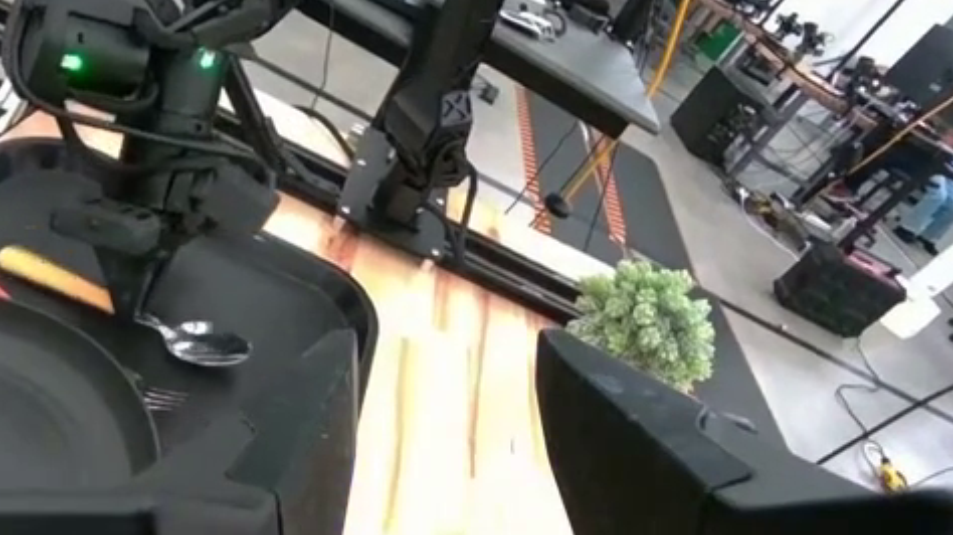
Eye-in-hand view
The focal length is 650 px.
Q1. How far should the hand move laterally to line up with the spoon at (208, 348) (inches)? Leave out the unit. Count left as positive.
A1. 6.1

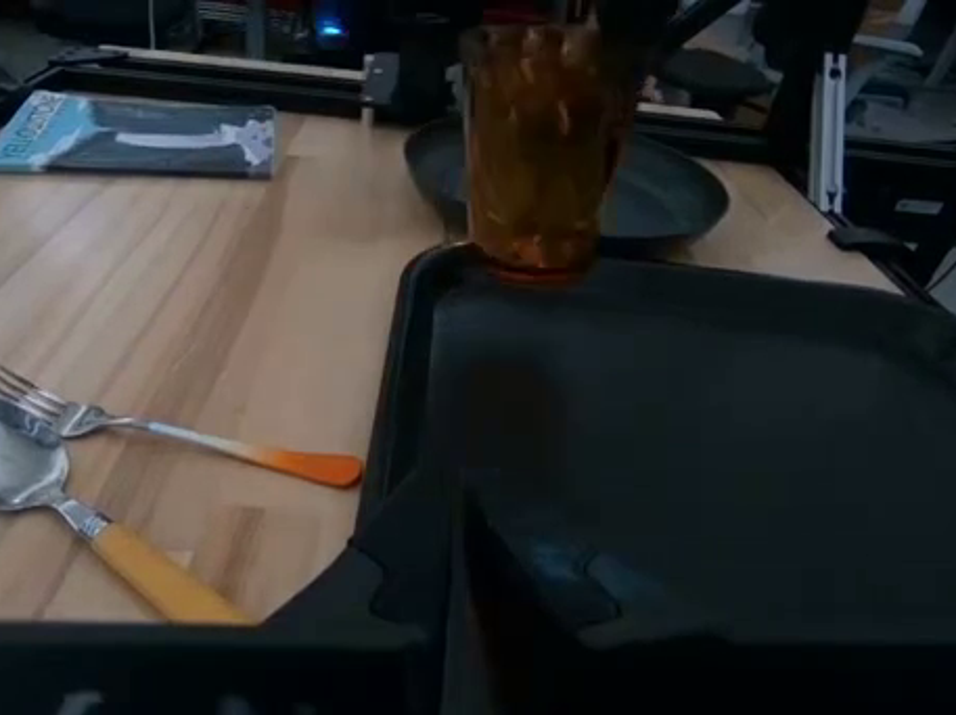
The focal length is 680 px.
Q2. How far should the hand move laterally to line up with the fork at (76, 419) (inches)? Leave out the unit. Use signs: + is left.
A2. 6.2

